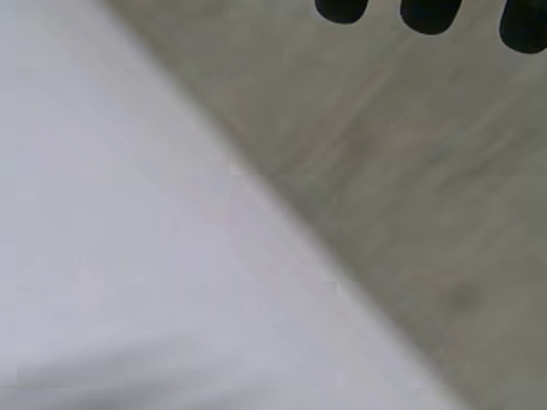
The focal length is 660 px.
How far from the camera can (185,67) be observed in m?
0.778

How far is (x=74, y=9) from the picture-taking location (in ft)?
2.379

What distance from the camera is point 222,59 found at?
755 mm

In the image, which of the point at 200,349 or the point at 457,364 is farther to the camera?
the point at 457,364

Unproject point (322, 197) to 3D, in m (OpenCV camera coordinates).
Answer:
(0.050, -0.007, 0.694)

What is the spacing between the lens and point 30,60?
20.76 inches

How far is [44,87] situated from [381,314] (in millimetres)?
377

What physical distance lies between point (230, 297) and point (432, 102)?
0.310 m

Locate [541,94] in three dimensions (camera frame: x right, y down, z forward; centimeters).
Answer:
(23.4, -9.7, 60.3)

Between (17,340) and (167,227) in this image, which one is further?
(167,227)

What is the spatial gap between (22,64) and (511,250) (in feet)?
1.473

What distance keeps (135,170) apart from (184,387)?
0.214 metres

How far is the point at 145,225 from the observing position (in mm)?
445

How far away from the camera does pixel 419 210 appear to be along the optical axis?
648 millimetres

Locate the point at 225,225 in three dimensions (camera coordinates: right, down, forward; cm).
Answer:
(-4.0, 1.8, 54.4)

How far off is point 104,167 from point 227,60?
320 millimetres

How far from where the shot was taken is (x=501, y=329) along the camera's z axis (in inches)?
24.00

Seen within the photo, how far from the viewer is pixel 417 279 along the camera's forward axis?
0.646 metres

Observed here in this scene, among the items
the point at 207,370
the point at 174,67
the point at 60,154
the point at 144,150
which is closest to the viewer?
the point at 207,370

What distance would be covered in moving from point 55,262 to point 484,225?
0.416m

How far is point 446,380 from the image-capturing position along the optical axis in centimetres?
62.9

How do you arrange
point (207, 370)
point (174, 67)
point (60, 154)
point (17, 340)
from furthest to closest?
point (174, 67) > point (60, 154) > point (207, 370) > point (17, 340)

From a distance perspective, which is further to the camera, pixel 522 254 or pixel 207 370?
pixel 522 254
